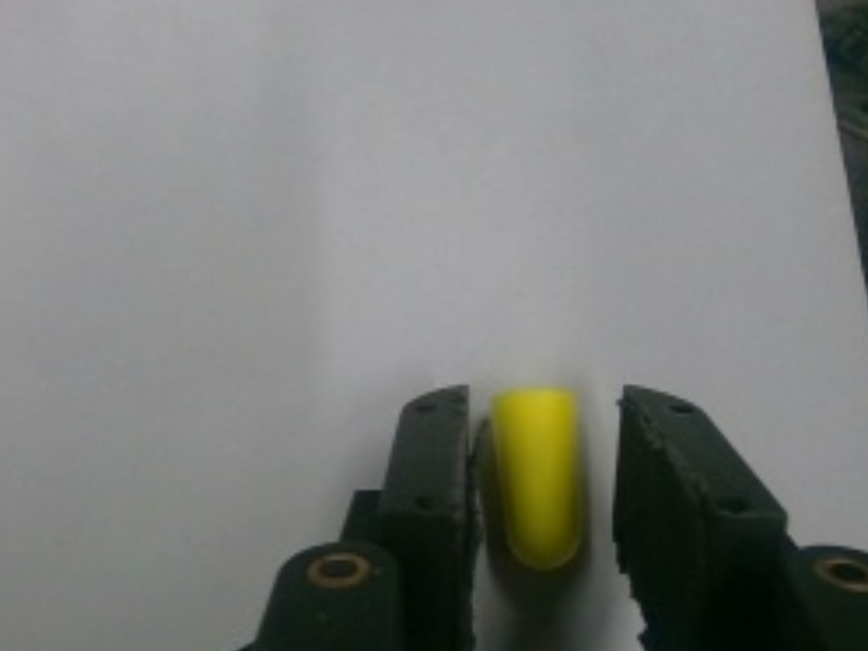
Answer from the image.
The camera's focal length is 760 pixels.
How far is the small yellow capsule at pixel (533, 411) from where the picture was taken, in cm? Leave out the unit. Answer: 10.6
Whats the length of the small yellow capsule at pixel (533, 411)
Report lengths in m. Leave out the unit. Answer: 0.025
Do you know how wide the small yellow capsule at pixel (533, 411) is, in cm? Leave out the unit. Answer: 1.2
